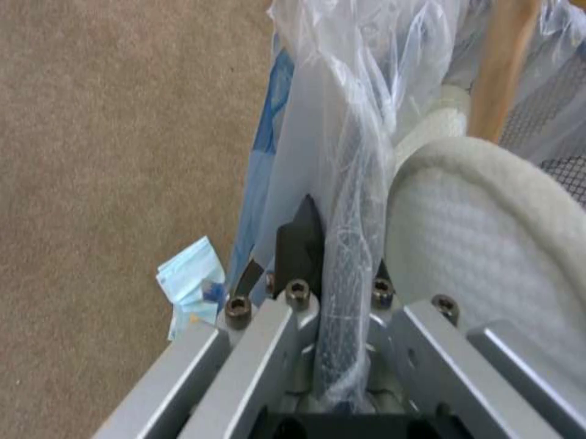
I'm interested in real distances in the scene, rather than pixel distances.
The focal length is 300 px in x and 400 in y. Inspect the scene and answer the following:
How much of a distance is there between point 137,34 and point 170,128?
0.429 feet

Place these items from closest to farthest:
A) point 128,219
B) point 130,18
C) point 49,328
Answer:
point 49,328, point 128,219, point 130,18

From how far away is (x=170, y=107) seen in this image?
18.47 inches

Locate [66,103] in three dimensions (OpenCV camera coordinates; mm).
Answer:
(-305, -120, 401)

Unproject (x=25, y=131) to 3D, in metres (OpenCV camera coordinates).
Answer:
(-0.334, -0.085, 0.371)

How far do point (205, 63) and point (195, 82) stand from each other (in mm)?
38

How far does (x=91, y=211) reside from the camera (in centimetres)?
38.4

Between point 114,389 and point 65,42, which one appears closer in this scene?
point 114,389

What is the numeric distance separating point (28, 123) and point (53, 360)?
224 mm

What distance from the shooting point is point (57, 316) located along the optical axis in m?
0.34

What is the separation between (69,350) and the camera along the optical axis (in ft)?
1.12

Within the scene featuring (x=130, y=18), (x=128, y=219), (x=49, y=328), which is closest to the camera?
(x=49, y=328)

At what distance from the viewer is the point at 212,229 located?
0.45m

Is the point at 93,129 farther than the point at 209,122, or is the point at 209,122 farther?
the point at 209,122

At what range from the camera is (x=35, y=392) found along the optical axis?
1.045ft

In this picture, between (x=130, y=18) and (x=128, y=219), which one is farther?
(x=130, y=18)

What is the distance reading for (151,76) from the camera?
1.533 ft

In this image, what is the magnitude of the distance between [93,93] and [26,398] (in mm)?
297

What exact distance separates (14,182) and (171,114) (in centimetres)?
20.4

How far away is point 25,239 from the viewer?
1.134 ft

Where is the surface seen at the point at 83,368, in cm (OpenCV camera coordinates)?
(-24.1, 12.7, 34.2)

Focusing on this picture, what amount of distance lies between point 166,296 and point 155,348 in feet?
0.17

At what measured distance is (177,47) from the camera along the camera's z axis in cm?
50.2
